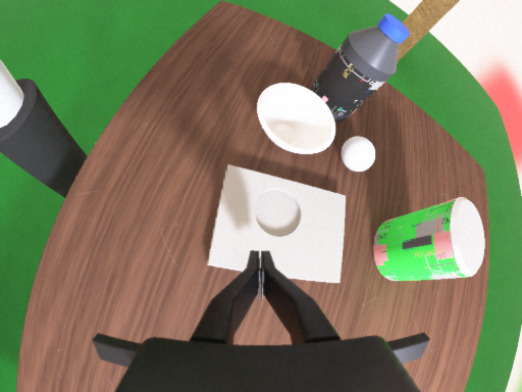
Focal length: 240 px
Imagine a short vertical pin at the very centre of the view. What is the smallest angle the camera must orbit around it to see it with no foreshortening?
67 deg
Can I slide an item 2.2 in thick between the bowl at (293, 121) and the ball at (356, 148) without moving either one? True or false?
False
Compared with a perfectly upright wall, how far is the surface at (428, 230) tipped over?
0 deg
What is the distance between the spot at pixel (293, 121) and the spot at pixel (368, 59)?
4.2 in
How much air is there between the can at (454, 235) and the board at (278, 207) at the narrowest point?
1.9 in
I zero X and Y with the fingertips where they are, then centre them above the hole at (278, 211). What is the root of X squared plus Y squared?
2.1 in
